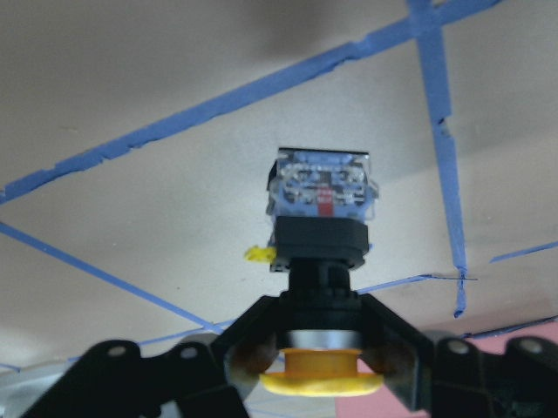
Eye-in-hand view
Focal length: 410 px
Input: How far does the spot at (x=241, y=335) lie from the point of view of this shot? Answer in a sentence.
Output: Measured from the camera, the spot at (x=241, y=335) is 11.4 cm away.
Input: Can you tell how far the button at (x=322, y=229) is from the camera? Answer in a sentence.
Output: The distance between the camera and the button at (x=322, y=229) comes out to 12.9 cm.
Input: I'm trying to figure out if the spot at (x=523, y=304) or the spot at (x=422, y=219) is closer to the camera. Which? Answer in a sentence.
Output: Between the spot at (x=523, y=304) and the spot at (x=422, y=219), the lens is nearest to the spot at (x=422, y=219).
